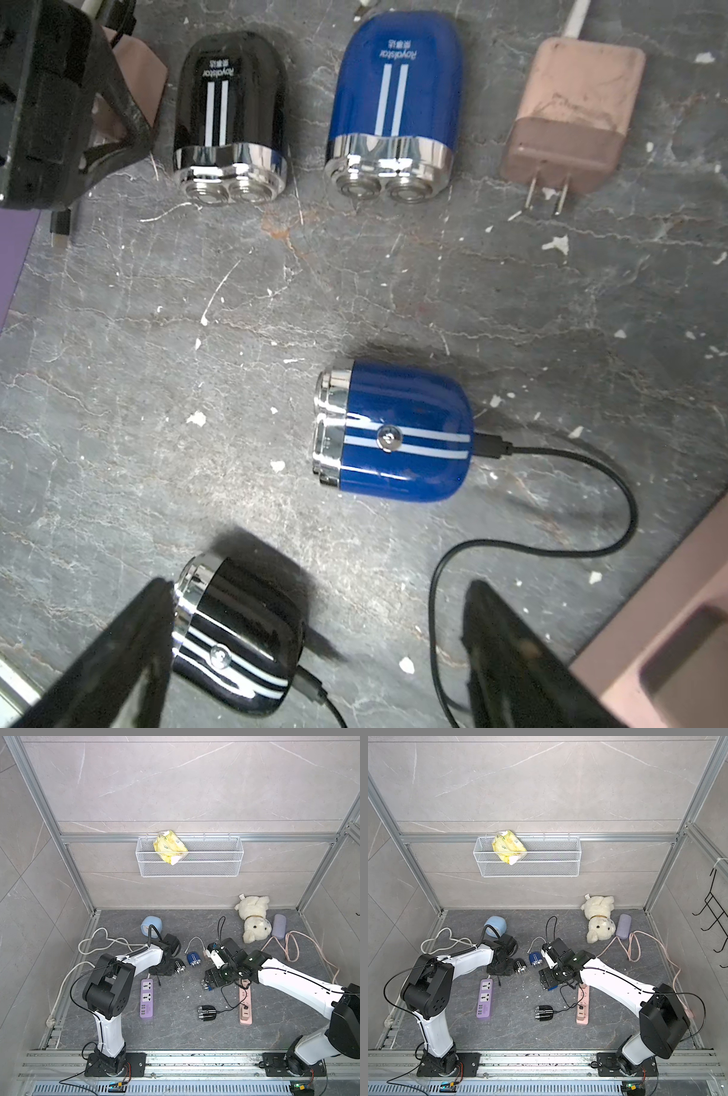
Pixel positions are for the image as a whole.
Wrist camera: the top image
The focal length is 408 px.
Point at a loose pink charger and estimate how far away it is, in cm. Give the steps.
Pixel: (572, 120)
Opposite edges: (522, 93), (629, 127)
Size in the image = √((629 - 522)² + (127 - 93)²) = 112 px
Physical size ≈ 4.3 cm
Distance from the camera = focal length × physical size / size in the image = 408 × 4.3 / 112 = 15.7 cm
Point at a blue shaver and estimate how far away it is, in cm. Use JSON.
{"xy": [392, 432], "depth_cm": 17.2}
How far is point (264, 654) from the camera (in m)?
0.191
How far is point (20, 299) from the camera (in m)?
0.250
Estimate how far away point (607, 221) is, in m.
0.185
